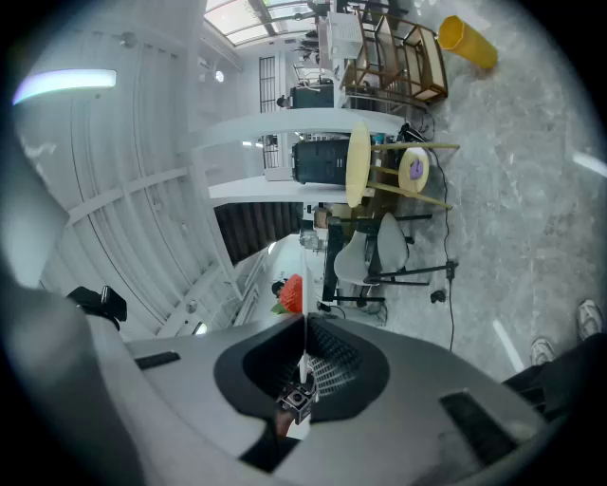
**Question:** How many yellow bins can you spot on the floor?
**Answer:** Just one

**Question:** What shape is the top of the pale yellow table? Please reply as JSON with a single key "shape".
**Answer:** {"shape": "round"}

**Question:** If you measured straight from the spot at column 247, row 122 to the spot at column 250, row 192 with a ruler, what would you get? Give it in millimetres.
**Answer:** approximately 905 millimeters

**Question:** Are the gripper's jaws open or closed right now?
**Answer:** They look closed

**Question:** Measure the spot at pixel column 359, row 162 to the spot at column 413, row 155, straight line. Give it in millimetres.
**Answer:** approximately 430 millimeters

